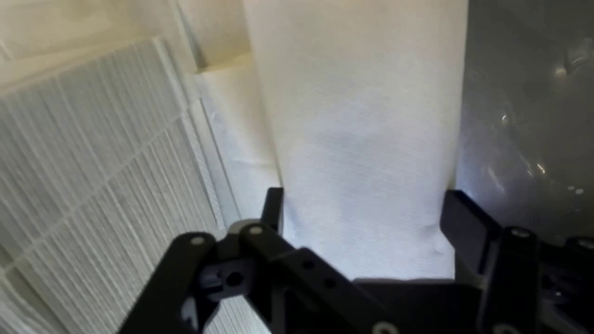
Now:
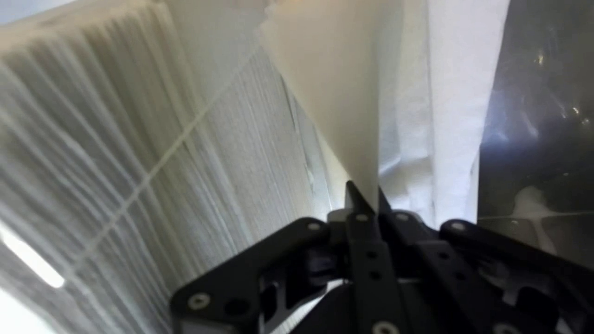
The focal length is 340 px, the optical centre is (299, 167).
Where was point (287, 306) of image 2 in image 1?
on the gripper
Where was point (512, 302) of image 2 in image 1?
on the gripper
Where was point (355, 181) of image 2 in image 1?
moved
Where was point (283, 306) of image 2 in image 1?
on the gripper
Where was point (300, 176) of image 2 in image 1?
hidden
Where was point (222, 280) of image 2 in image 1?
on the gripper
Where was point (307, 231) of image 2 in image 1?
on the gripper
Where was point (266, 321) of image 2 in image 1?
on the gripper
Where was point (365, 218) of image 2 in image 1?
on the gripper
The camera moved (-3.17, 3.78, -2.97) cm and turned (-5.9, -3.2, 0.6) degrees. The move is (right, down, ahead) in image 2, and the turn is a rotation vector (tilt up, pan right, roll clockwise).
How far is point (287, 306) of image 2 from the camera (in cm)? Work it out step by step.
Match in image 1: it moves with the camera, so can't triangulate
Estimated depth ≈ 11.1 cm
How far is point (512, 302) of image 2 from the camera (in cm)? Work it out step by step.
Match in image 1: it moves with the camera, so can't triangulate
Estimated depth ≈ 10.5 cm
